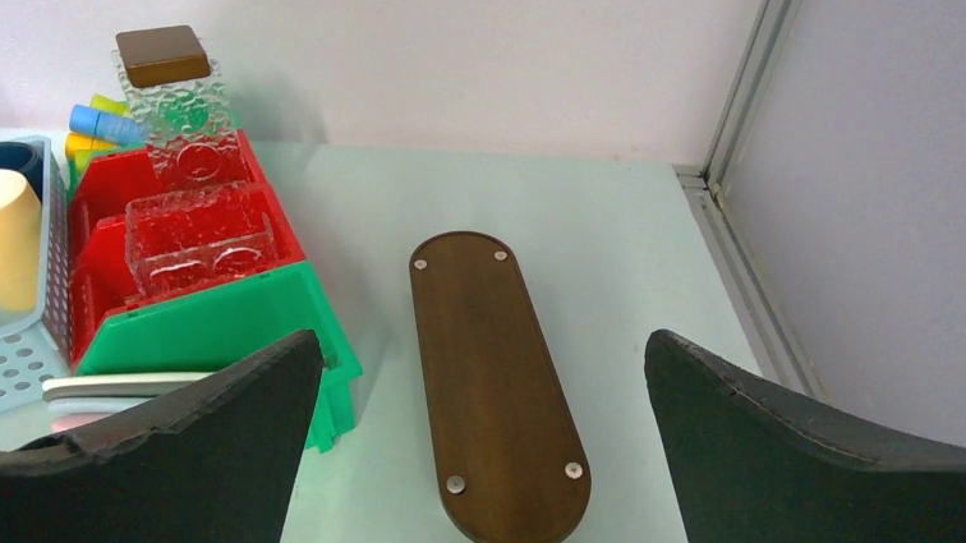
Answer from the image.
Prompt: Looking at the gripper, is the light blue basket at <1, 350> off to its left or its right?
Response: left

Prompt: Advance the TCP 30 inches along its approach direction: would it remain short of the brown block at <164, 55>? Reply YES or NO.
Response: NO

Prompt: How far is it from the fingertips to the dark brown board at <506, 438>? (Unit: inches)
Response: 10.2 inches

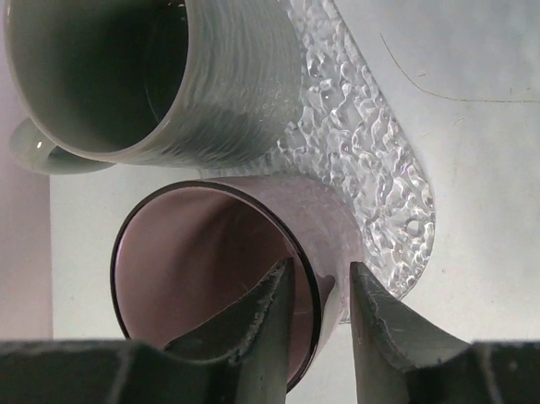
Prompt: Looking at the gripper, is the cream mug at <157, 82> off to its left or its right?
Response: left

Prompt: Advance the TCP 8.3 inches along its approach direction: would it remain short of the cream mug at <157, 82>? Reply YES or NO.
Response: NO

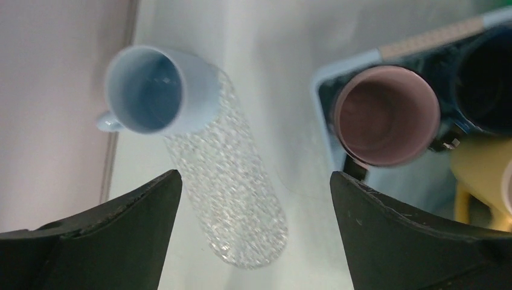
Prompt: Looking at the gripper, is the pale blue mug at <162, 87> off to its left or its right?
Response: left

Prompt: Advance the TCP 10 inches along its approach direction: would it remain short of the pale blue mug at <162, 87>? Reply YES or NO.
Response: NO

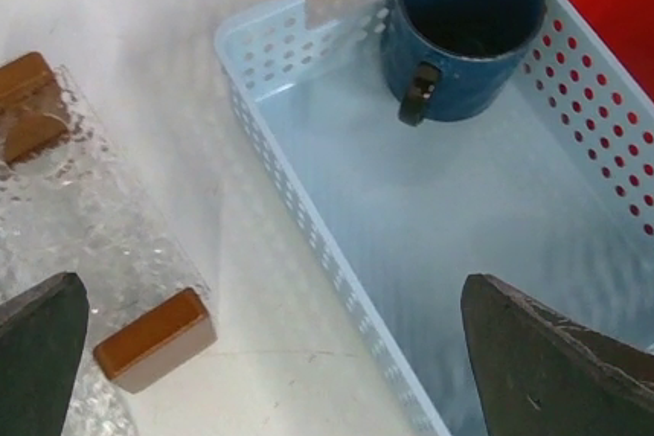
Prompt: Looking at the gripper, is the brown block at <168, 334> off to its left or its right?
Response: left

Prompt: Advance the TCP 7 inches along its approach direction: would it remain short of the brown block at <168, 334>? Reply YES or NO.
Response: NO

